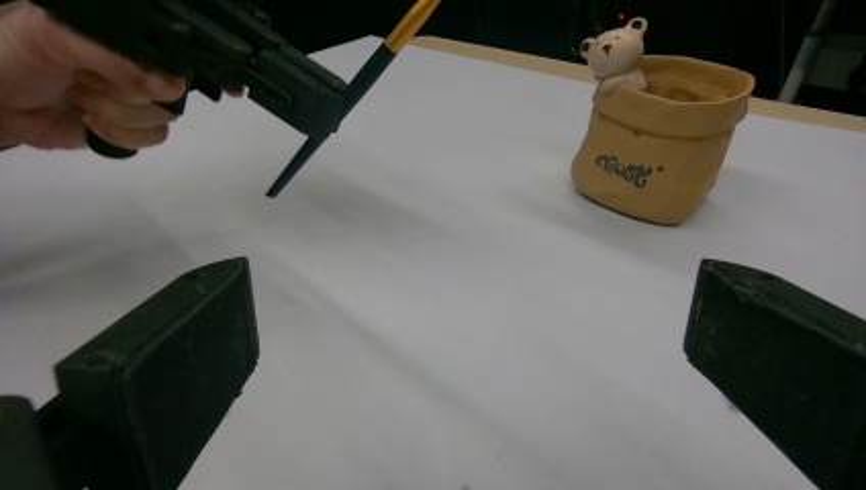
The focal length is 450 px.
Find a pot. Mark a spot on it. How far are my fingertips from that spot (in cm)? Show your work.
Where the fingertips would meet: at (467, 270), depth ≈ 11.2 cm
Pot: at (660, 143), depth ≈ 23.4 cm
Ahead = object depth - fingertip depth = 23.4 - 11.2 = 12.2 cm
Right of the fingertips ≈ 11.2 cm
Down from the fingertips ≈ -6.0 cm
Distance = √(ahead² + right² + down²) = √(12.2² + 11.2² + (-6.0)²) = 17.6 cm
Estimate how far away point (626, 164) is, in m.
0.251
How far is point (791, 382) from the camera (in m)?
0.068
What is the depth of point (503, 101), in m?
0.429
